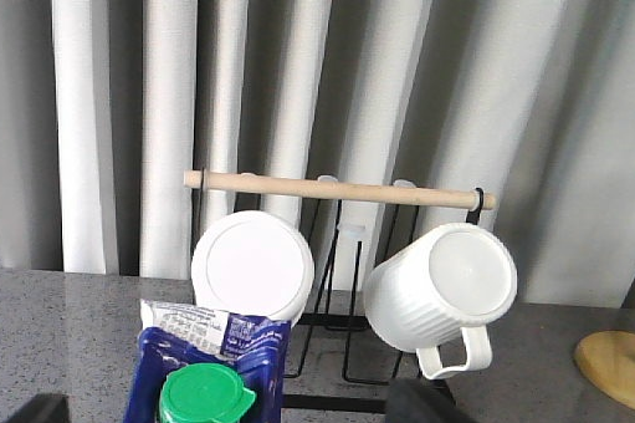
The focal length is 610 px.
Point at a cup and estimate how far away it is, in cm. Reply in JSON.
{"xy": [449, 283], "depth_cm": 42.2}
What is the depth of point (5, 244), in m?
0.650
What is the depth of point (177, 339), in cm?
24.2
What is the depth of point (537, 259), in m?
0.681
